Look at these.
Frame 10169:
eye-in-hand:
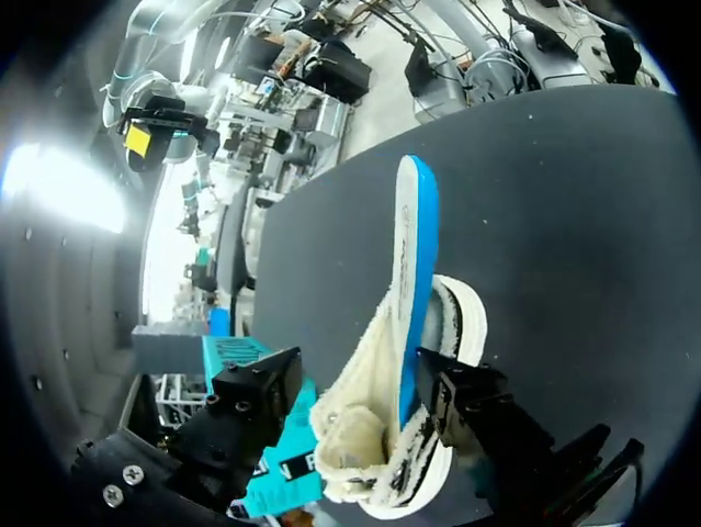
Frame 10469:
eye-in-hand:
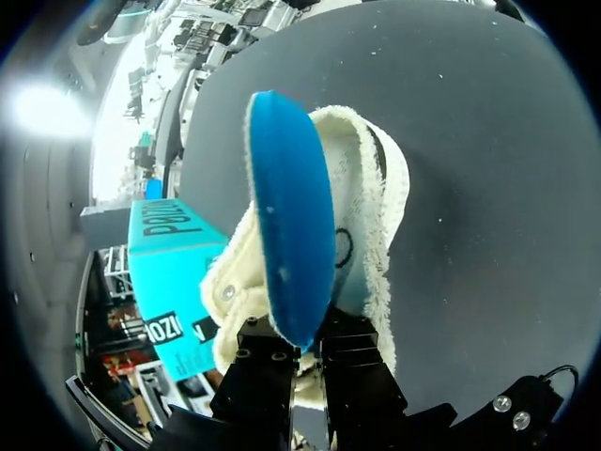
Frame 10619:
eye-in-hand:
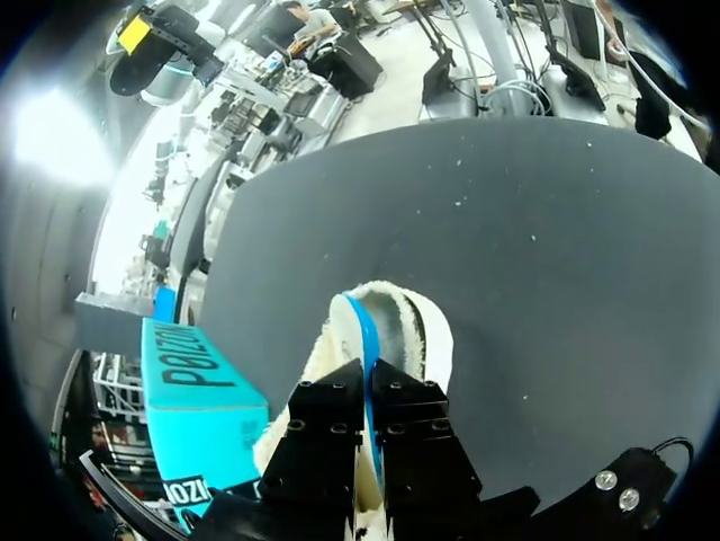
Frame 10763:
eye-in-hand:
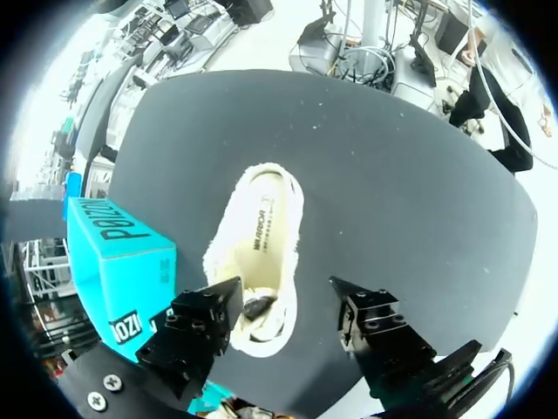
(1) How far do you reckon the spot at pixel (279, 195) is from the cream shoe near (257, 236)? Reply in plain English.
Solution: Straight-line distance, the spot at pixel (279, 195) to the cream shoe near (257, 236): 0.06 m.
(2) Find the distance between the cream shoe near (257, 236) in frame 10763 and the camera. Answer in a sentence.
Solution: Measured from the camera, the cream shoe near (257, 236) in frame 10763 is 0.22 m away.
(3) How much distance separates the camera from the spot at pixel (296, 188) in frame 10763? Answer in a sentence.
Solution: From the lens, the spot at pixel (296, 188) in frame 10763 is about 0.22 m away.
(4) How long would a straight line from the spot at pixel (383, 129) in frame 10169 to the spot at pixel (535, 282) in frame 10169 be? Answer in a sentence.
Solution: A straight line from the spot at pixel (383, 129) in frame 10169 to the spot at pixel (535, 282) in frame 10169 would be 1.63 m long.
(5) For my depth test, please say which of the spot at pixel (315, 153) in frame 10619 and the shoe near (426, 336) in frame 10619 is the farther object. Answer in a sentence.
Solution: Between the spot at pixel (315, 153) in frame 10619 and the shoe near (426, 336) in frame 10619, the more distant from the lens is the spot at pixel (315, 153) in frame 10619.
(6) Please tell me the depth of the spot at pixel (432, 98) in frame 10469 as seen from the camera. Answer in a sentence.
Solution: The spot at pixel (432, 98) in frame 10469 has a depth from the camera of 0.09 m.
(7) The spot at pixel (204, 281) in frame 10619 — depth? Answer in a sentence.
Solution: Measured from the camera, the spot at pixel (204, 281) in frame 10619 is 1.02 m away.
